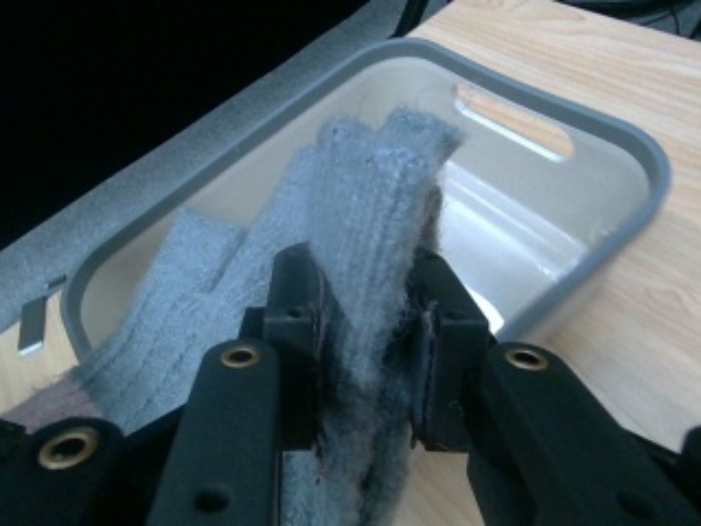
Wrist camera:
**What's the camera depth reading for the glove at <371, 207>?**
Roughly 95 mm.

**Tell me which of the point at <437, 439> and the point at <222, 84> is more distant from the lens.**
The point at <222, 84>.

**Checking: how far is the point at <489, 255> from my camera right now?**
Roughly 304 mm.

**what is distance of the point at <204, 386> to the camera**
Roughly 62 mm.

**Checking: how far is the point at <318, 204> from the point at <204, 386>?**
Roughly 65 mm.

